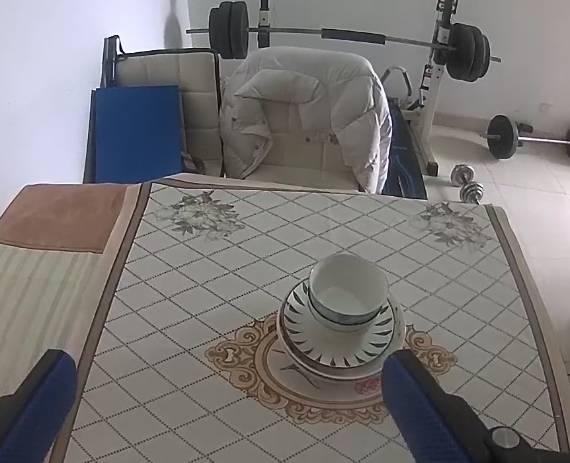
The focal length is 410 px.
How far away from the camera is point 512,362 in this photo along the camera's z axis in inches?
23.68

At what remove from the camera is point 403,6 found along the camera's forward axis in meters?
2.061

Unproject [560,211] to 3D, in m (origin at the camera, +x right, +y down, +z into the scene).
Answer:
(1.680, -0.124, 2.041)

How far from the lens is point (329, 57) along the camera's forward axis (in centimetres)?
122.8

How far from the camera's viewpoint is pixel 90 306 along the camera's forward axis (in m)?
0.645

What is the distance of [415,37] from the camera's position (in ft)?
7.210

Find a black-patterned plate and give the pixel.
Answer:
[340, 341]

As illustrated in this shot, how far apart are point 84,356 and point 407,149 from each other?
6.065 ft

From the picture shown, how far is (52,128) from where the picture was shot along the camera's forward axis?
38.51 inches

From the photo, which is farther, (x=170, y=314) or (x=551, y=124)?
(x=551, y=124)

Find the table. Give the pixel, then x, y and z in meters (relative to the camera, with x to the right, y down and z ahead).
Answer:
(225, 450), at (-0.074, 0.299, 0.493)

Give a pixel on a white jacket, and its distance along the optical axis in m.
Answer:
[307,119], 1.319 m

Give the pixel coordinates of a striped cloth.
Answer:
[6, 311]

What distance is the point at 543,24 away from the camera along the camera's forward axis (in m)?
1.997

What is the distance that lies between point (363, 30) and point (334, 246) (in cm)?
191.5

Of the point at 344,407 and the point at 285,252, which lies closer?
the point at 344,407

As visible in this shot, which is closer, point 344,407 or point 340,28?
point 344,407

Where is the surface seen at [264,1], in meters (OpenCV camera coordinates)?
(-0.068, -1.175, 1.837)

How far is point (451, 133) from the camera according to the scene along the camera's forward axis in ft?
8.347

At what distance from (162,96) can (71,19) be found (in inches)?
16.11

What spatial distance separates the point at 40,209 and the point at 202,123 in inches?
28.07
